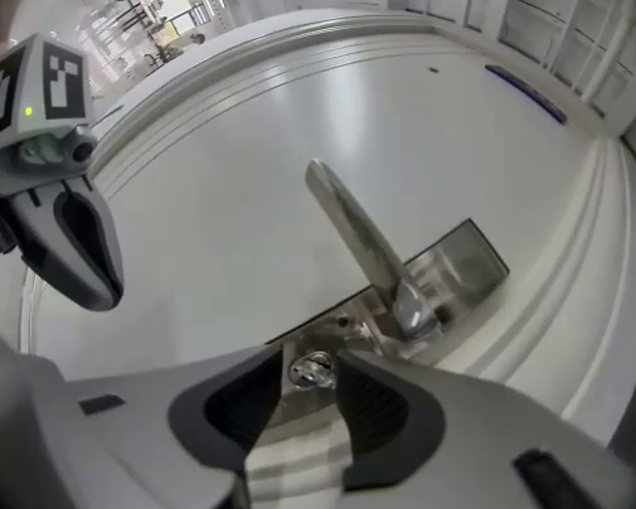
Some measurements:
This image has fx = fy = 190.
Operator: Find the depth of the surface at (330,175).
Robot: 0.124 metres
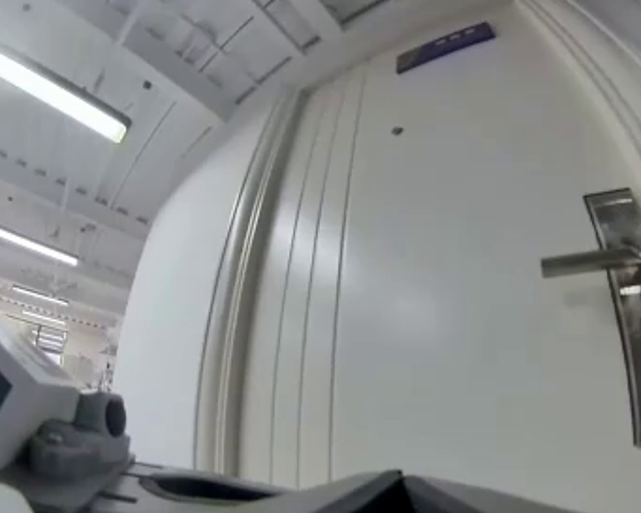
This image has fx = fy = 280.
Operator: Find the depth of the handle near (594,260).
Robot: 0.205 metres
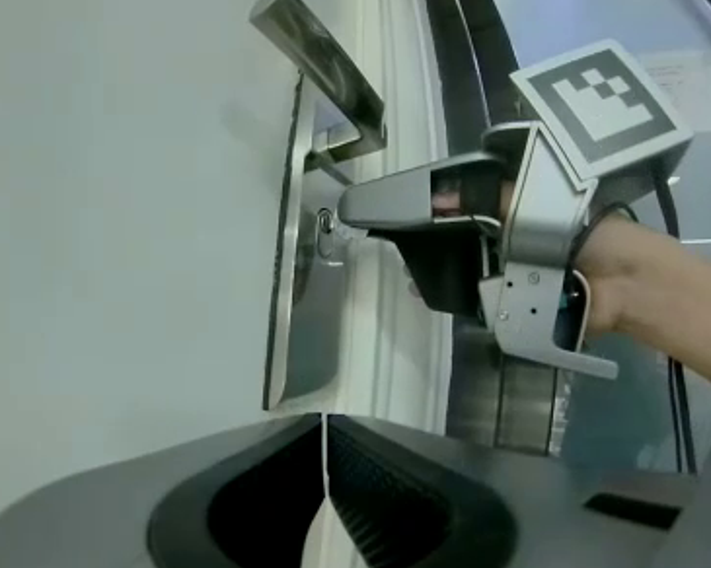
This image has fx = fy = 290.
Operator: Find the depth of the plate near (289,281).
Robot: 0.185 metres
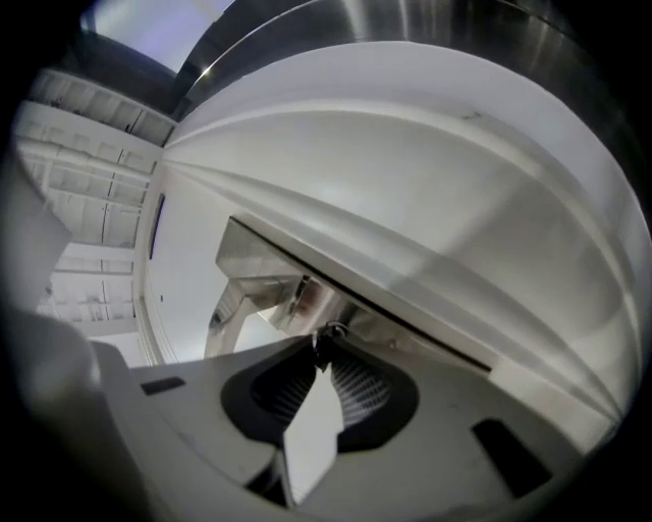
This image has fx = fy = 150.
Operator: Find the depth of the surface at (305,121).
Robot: 0.093 metres
